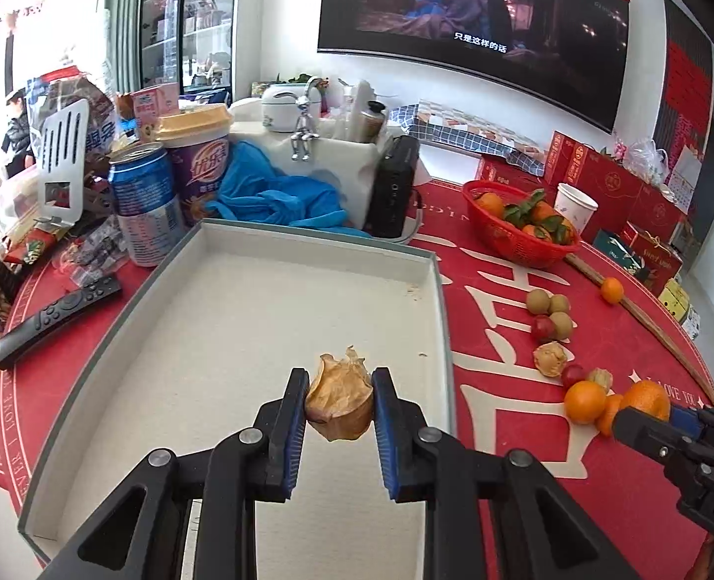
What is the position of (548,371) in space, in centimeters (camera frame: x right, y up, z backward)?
(15.1, -6.2, -19.9)

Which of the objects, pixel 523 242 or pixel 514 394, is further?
pixel 523 242

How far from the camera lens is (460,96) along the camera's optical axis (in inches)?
57.28

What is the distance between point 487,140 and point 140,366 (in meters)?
1.591

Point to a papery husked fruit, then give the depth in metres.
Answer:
(341, 399), 0.099 metres

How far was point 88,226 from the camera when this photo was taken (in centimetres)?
25.0

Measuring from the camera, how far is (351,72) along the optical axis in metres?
1.495

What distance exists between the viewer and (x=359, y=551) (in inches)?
4.25

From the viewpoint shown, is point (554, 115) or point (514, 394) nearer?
point (514, 394)

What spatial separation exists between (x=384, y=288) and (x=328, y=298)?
4.9 centimetres

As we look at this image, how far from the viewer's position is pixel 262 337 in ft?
0.657

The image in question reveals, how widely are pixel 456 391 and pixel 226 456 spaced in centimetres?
16.3

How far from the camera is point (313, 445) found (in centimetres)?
14.9

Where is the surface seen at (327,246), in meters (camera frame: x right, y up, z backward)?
(-0.025, 0.036, -0.253)

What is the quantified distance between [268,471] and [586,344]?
30.5 cm

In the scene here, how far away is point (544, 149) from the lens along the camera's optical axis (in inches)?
52.83

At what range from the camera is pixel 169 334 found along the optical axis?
0.189 metres

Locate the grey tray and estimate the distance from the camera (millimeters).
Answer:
(434, 281), 229 millimeters

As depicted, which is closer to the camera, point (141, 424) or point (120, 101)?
point (141, 424)
